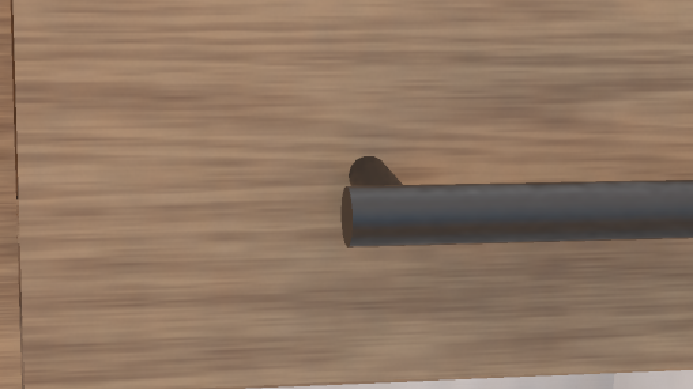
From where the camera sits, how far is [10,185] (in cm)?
43.4

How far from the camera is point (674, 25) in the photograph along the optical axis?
29.0 cm

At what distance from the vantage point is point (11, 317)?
444mm

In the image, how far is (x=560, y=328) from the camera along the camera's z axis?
0.30 m

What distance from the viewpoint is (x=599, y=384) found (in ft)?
1.88
